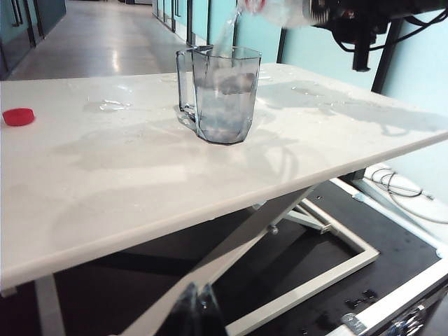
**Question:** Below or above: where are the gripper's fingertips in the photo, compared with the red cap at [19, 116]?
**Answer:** The gripper's fingertips appear below the red cap at [19, 116] in the photo.

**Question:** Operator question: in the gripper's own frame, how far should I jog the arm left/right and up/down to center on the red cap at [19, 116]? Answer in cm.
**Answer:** It's 24.9 cm to the left and 5.3 cm down.

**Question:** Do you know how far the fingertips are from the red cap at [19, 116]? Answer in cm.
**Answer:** 39.5 cm from the fingertips.

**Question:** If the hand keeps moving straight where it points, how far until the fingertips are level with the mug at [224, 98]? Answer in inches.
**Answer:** 11.3 in.

